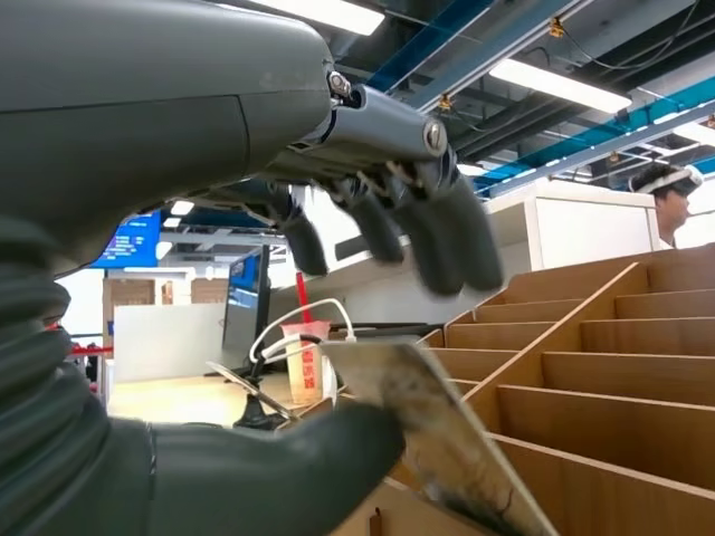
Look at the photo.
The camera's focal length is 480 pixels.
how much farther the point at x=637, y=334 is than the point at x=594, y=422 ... 36 mm
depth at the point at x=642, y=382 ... 145 mm
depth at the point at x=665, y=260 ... 213 mm
